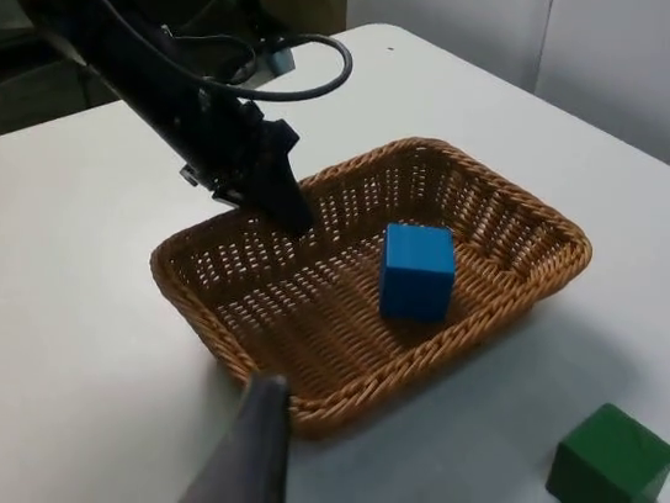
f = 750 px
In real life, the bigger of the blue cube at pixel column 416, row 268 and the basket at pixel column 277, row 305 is the basket.
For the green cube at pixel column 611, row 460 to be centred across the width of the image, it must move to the left.
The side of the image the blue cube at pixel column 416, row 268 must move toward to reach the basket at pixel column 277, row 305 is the left.
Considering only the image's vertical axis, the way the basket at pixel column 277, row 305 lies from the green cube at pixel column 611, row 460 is up.
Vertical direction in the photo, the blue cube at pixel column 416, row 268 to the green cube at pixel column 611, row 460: down.
